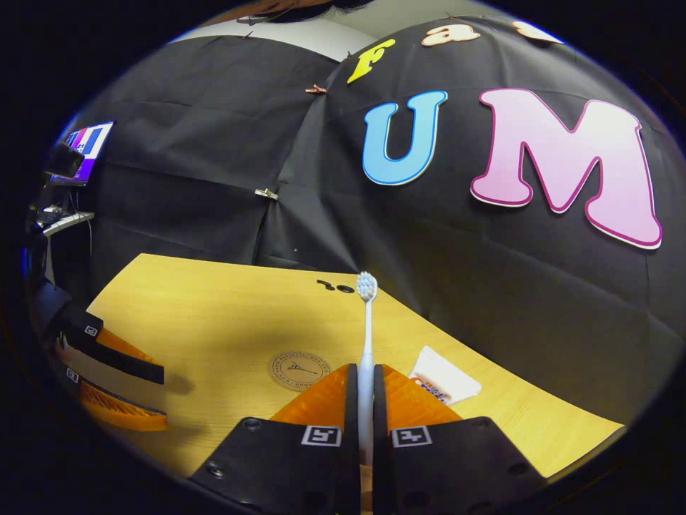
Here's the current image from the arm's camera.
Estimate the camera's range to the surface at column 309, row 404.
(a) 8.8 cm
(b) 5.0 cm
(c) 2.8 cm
(a)
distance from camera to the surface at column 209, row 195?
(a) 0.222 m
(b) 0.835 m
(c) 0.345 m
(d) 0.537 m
(b)
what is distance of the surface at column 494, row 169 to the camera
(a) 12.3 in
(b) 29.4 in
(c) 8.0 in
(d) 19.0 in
(a)
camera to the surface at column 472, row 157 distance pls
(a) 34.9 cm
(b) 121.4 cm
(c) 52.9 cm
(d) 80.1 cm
(a)
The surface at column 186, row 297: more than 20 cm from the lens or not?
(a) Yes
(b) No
(a)
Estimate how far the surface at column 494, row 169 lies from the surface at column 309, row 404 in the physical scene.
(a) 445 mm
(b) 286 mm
(a)
